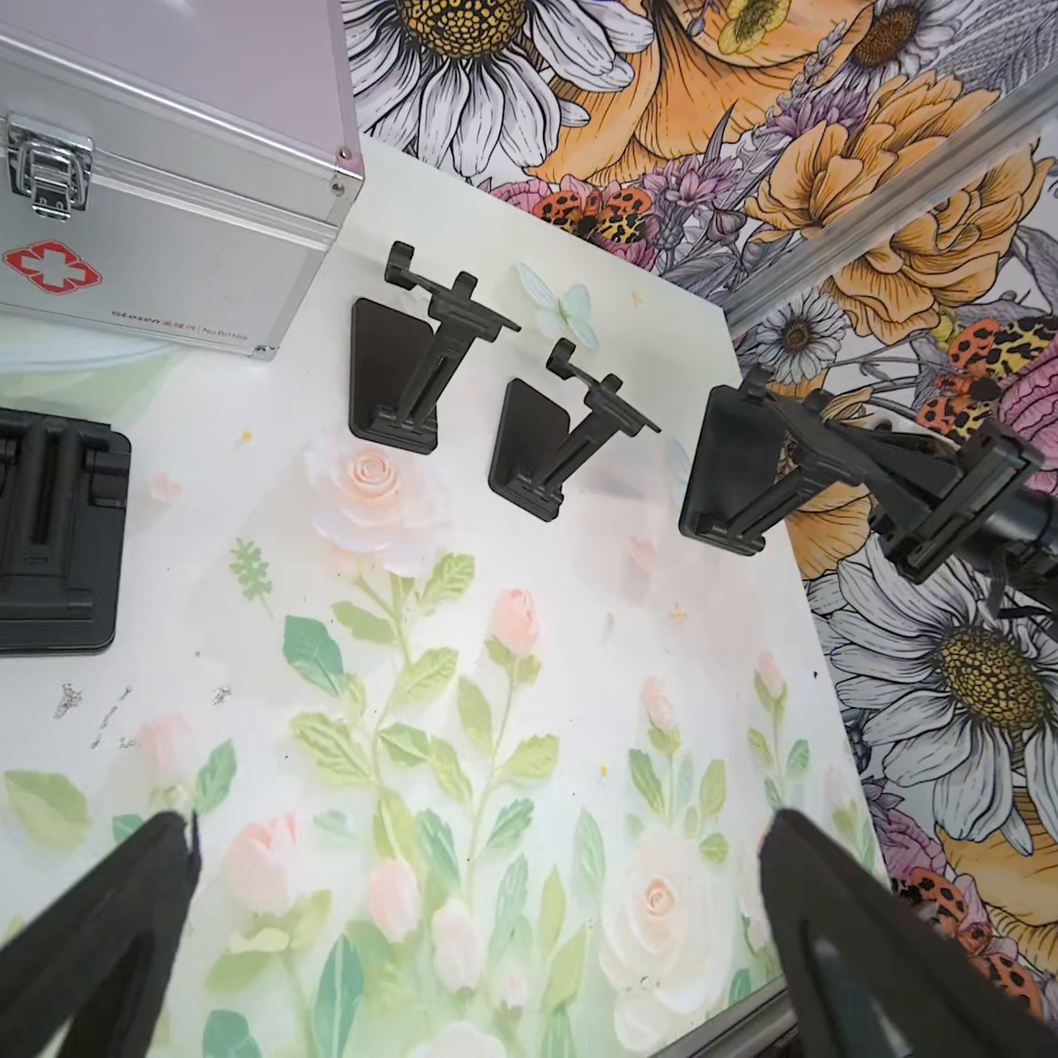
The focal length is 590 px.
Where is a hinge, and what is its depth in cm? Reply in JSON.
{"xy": [46, 152], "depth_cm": 24.4}
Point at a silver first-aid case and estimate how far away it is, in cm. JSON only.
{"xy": [99, 163], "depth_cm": 25.8}
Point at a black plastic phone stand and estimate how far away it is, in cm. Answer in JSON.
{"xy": [533, 453], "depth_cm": 52.9}
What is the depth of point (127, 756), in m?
0.30
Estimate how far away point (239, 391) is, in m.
0.40
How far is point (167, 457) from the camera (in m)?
0.36
